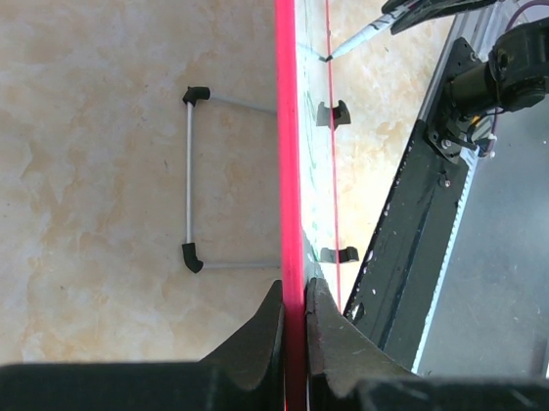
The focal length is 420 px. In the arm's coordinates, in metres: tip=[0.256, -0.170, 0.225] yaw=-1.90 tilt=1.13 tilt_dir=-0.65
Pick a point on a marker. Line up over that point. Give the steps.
Marker: pixel (382, 23)
Going straight down, the gripper lands at: (144, 297)
Error right in the picture ≈ 0.131 m
Error up in the picture ≈ 0.207 m
Picture right, in the arm's axes = (cos(yaw), sin(yaw)) = (cos(-1.90), sin(-1.90)) = (-0.323, -0.946)
Picture up, in the arm's axes = (-sin(yaw), cos(yaw)) = (0.946, -0.323)
Move = error right × picture right + error up × picture up = 0.131 × (-0.323, -0.946) + 0.207 × (0.946, -0.323) = (0.154, -0.191) m
Target = tip + move = (0.256, -0.170) + (0.154, -0.191) = (0.410, -0.361) m
Distance to move = √(0.154² + (-0.191)²) = 0.245 m
Lined up to begin with (within 0.02 m)? 0.245 ≥ 0.02, so no
